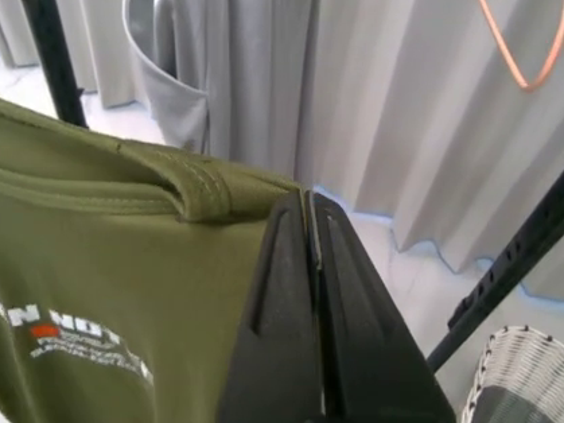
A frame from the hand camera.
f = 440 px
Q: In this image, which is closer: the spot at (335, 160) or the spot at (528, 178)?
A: The spot at (528, 178).
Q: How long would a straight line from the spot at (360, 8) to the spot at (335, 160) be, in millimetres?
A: 450 millimetres.
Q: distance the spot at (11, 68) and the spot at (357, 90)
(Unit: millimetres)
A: 1504 millimetres.
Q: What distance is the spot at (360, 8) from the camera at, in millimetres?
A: 1060 millimetres.
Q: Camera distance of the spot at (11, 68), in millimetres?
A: 1807 millimetres.
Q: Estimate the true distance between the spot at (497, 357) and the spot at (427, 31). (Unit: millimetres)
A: 703 millimetres.
